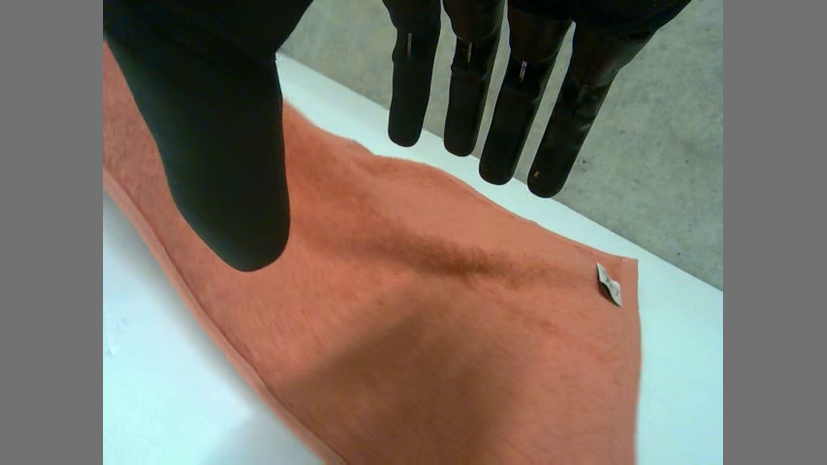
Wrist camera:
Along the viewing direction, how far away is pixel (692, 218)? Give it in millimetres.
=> approximately 550 mm
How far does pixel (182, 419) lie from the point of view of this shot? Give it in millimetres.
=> approximately 158 mm
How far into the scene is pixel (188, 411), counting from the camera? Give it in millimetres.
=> approximately 162 mm
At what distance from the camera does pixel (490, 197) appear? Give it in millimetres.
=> approximately 551 mm
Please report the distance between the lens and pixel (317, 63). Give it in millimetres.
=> approximately 883 mm
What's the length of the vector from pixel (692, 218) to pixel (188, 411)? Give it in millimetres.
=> approximately 644 mm
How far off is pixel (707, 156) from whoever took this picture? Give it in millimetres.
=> approximately 525 mm
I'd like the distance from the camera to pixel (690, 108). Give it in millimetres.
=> approximately 524 mm
